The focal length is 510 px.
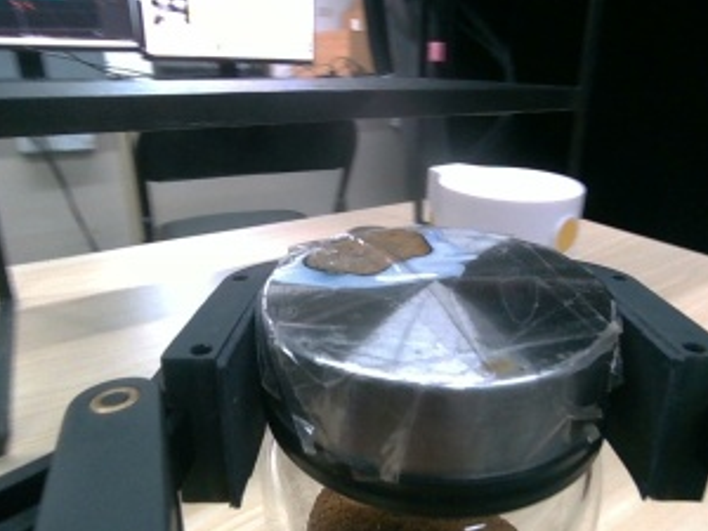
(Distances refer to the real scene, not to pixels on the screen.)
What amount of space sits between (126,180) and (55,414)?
51.07 inches

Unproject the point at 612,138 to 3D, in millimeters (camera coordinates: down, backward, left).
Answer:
(-323, -1269, -654)

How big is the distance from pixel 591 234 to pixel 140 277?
507 millimetres

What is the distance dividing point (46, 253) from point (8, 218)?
0.411ft

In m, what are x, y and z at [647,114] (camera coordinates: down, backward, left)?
(-0.353, -1.167, -0.687)

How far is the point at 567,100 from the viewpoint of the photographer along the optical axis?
414 mm

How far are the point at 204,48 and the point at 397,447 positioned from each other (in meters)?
1.966

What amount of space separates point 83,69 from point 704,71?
1786mm

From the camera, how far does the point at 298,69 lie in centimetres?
203.7

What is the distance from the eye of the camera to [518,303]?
0.270 feet

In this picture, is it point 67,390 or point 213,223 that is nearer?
point 67,390

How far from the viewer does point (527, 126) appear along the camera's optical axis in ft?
5.087

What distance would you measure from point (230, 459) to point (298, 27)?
2080mm

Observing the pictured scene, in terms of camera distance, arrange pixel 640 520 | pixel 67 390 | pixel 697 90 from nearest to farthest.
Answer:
pixel 640 520 < pixel 67 390 < pixel 697 90

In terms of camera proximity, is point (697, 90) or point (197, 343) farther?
point (697, 90)

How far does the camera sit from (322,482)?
0.241 feet

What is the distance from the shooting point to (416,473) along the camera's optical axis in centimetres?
6.7

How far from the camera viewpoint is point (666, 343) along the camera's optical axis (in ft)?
0.239

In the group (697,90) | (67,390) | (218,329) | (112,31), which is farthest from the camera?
(112,31)

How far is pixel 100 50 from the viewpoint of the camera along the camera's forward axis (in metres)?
1.643

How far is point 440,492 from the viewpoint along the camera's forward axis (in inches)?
2.63

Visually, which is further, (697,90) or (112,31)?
(112,31)

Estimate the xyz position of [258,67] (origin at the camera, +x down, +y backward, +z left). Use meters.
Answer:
(-0.750, -1.953, 0.360)
